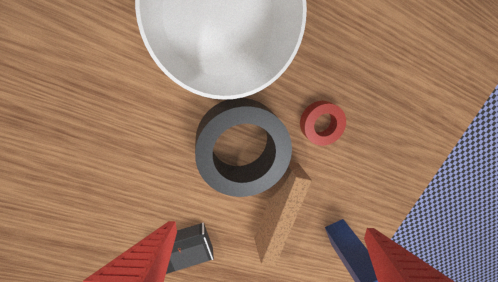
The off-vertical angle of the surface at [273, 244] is 90°.
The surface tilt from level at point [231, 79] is 72°.
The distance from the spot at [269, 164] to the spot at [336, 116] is 110 millimeters.
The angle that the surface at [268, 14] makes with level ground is 0°.
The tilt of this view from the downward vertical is 23°.
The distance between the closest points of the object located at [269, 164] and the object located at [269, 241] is 14 millimeters.
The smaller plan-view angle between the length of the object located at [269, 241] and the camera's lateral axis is 72°.
